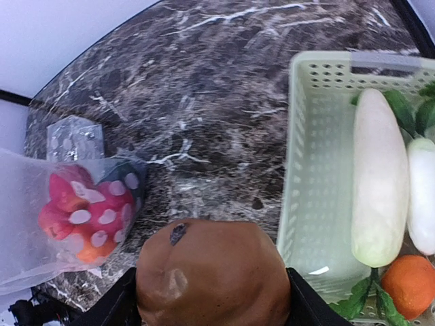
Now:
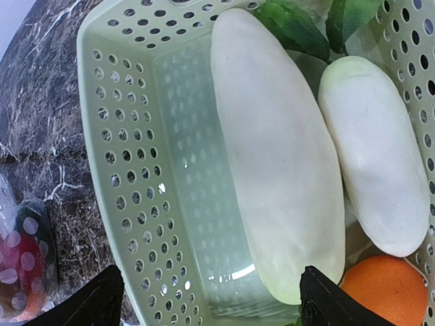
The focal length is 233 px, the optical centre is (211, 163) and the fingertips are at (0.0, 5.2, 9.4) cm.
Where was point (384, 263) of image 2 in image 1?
[416, 258]
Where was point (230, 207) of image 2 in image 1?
[334, 193]
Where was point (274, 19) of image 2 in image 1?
[393, 103]
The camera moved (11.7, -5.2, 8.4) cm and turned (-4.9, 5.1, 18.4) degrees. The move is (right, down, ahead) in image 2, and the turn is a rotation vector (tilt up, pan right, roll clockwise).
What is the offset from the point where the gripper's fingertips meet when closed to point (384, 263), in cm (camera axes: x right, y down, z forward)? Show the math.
In image 1: (416, 258)
Lens distortion: too large to triangulate
Depth ≈ 10.8 cm
Right of the camera ≈ 10.8 cm
Down from the camera ≈ 6.2 cm
From the fingertips = (right, down, depth) - fingertips = (10.8, 6.2, 10.8) - (0.0, 5.2, 9.4) = (10.8, 1.0, 1.4) cm
Between the fingers? no
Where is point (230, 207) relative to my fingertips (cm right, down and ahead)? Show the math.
In image 1: (334, 193)
Lens distortion: too large to triangulate
Depth ≈ 18.5 cm
Right of the camera = (x - centre x) * depth / focal length = (230 - 211) * 18.5 / 233 = 1.5 cm
Down from the camera = (y - centre y) * depth / focal length = (207 - 163) * 18.5 / 233 = 3.5 cm
From the fingertips = (right, down, depth) - fingertips = (1.5, 3.5, 18.5) - (0.0, 5.2, 9.4) = (1.5, -1.7, 9.1) cm
Between the fingers? no
